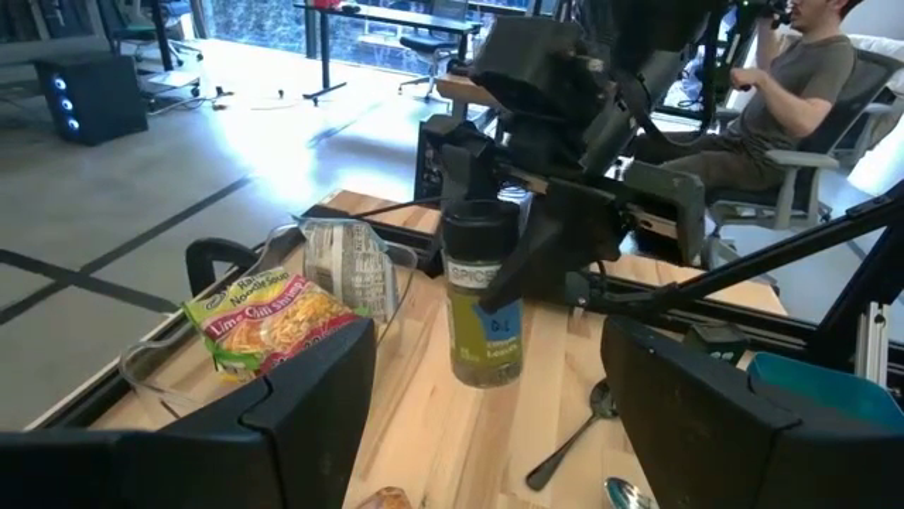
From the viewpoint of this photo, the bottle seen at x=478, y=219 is 23.8 centimetres away.
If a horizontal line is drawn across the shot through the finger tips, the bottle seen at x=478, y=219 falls above it.
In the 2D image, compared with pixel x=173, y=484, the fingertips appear higher.
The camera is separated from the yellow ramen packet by 41.7 centimetres.
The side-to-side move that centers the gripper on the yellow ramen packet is 17.6 centimetres to the left.
